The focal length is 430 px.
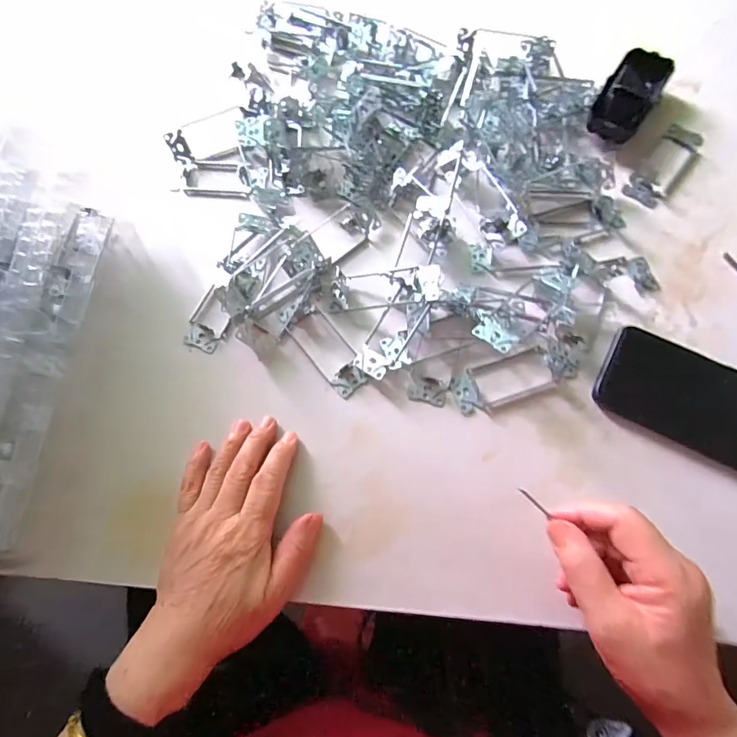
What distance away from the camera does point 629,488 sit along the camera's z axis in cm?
32.7

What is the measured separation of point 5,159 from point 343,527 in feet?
1.38

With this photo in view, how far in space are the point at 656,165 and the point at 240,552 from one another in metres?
0.51

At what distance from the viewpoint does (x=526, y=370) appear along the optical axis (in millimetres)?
375

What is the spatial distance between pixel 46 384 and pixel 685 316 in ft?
1.79

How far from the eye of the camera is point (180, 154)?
463 mm

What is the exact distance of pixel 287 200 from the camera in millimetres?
444

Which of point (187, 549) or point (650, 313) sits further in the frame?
point (650, 313)

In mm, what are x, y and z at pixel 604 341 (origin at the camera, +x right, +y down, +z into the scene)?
(206, -23, 370)

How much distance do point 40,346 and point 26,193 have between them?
147 millimetres

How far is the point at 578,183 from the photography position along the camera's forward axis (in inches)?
16.94

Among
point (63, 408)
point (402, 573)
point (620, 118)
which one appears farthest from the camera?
point (620, 118)

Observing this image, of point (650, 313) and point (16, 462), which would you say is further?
point (650, 313)

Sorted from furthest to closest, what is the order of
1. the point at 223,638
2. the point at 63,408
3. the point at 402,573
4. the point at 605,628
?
the point at 63,408, the point at 402,573, the point at 223,638, the point at 605,628

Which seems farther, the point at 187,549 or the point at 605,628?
the point at 187,549

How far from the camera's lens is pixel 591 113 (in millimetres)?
430

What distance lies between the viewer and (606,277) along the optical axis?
1.243 ft

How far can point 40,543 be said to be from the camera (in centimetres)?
34.2

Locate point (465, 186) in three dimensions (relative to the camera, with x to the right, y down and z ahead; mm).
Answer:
(97, -180, 425)

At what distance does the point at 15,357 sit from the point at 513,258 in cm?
42.7

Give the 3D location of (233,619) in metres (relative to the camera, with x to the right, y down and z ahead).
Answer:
(-0.092, 0.173, 0.295)

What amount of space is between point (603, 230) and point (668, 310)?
0.10 meters

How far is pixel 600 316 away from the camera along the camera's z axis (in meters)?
0.38
